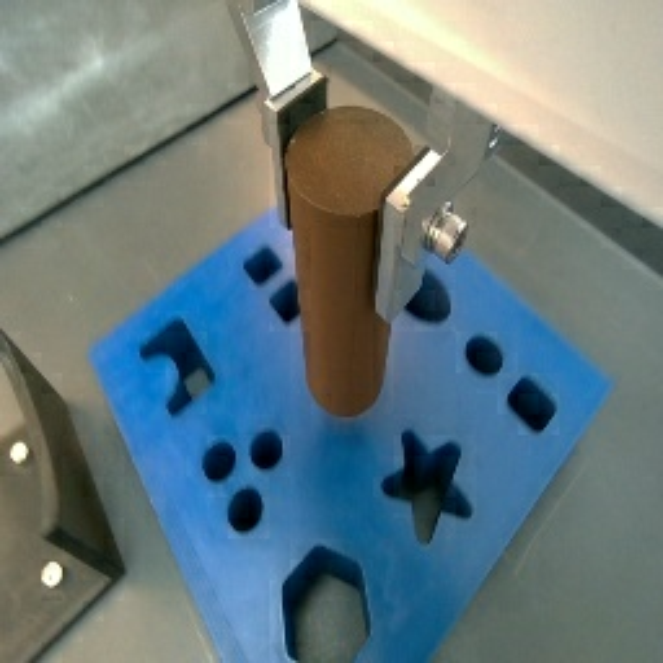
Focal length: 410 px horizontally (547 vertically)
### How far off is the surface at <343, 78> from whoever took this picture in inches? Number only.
18.3

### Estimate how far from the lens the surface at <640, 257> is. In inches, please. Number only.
13.0

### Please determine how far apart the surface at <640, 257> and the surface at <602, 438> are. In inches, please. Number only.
5.5

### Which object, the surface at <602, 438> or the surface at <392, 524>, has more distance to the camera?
surface at <602, 438>

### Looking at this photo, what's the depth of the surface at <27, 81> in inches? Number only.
15.0

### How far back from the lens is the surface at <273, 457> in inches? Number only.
9.4

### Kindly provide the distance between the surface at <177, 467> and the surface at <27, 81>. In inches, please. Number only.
13.8

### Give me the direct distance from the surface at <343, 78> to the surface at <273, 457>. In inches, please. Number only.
14.2

